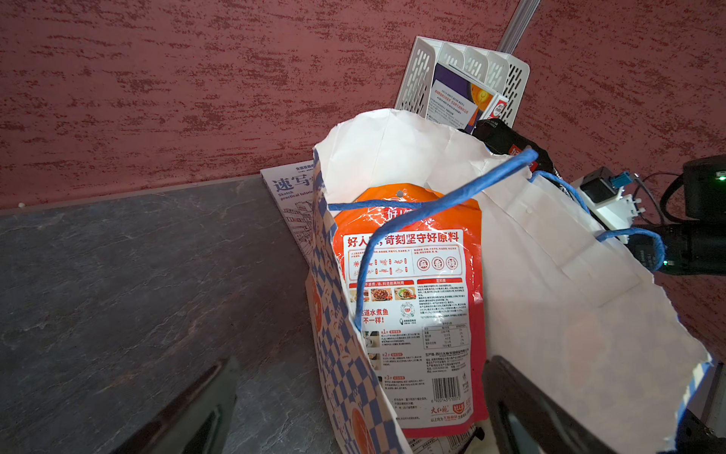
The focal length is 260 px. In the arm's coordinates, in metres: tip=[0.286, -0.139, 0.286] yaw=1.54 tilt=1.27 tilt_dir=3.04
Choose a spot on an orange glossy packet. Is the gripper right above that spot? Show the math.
Orange glossy packet: at (408, 299)
Spot straight below the gripper: below the image
Offset right in the image ≈ 0.096 m
Offset up in the image ≈ 0.127 m
Image right, in the arm's axes = (cos(yaw), sin(yaw)) = (cos(1.54), sin(1.54)) = (0.031, 1.000)
Image up, in the arm's axes = (-sin(yaw), cos(yaw)) = (-1.000, 0.031)
Move = offset right * image right + offset up * image up = 0.096 * (0.031, 1.000) + 0.127 * (-1.000, 0.031) = (-0.124, 0.100) m
Goal = tip + move = (0.286, -0.139) + (-0.124, 0.100) = (0.162, -0.039) m
Distance to move = sqrt((-0.124)^2 + 0.100^2) = 0.159 m
Lined up (within 0.02 m)? 0.159 >= 0.02, so no
